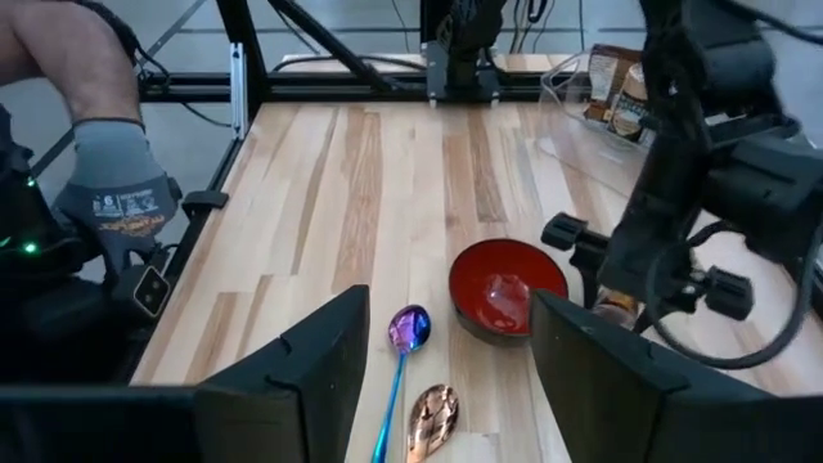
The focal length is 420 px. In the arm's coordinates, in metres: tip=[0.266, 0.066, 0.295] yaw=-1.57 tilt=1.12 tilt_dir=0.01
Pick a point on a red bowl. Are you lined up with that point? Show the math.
Red bowl: pixel (502, 268)
Where the gripper would land if lowered straight down: below the picture
Error right in the picture ≈ 0.081 m
Error up in the picture ≈ 0.218 m
Picture right, in the arm's axes = (cos(yaw), sin(yaw)) = (cos(-1.57), sin(-1.57)) = (0.001, -1.000)
Picture up, in the arm's axes = (-sin(yaw), cos(yaw)) = (1.000, 0.001)
Move = error right × picture right + error up × picture up = 0.081 × (0.001, -1.000) + 0.218 × (1.000, 0.001) = (0.218, -0.081) m
Target = tip + move = (0.266, 0.066) + (0.218, -0.081) = (0.484, -0.015) m
Length of the move = √(0.218² + (-0.081)²) = 0.233 m
Lined up (within 0.02 m)? 0.233 ≥ 0.02, so no
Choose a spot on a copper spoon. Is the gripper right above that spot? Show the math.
Copper spoon: pixel (435, 410)
Where the gripper would land if lowered straight down: below the picture
Error right in the picture ≈ 0.005 m
Error up in the picture ≈ 0.078 m
Picture right, in the arm's axes = (cos(yaw), sin(yaw)) = (cos(-1.57), sin(-1.57)) = (0.001, -1.000)
Picture up, in the arm's axes = (-sin(yaw), cos(yaw)) = (1.000, 0.001)
Move = error right × picture right + error up × picture up = 0.005 × (0.001, -1.000) + 0.078 × (1.000, 0.001) = (0.078, -0.005) m
Target = tip + move = (0.266, 0.066) + (0.078, -0.005) = (0.344, 0.061) m
Length of the move = √(0.078² + (-0.005)²) = 0.078 m
Lined up (within 0.02 m)? 0.078 ≥ 0.02, so no
